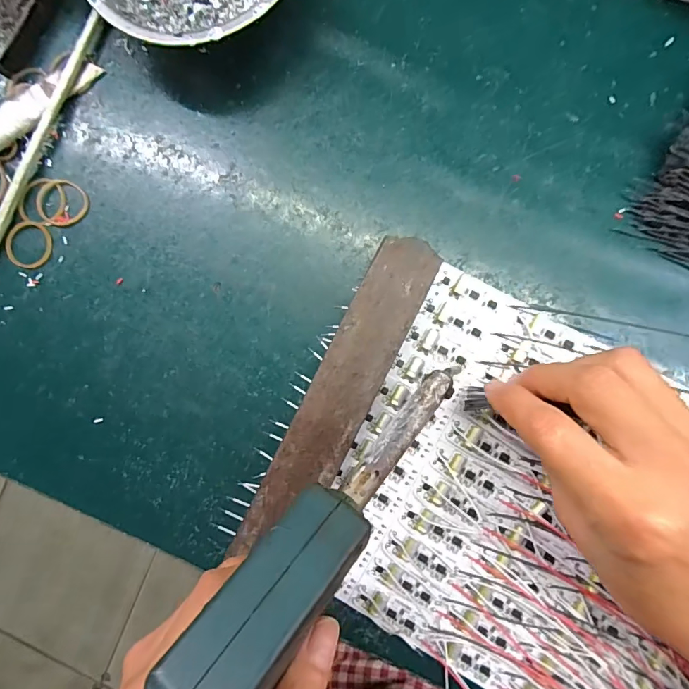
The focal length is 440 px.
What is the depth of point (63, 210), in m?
0.263
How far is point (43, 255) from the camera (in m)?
0.264
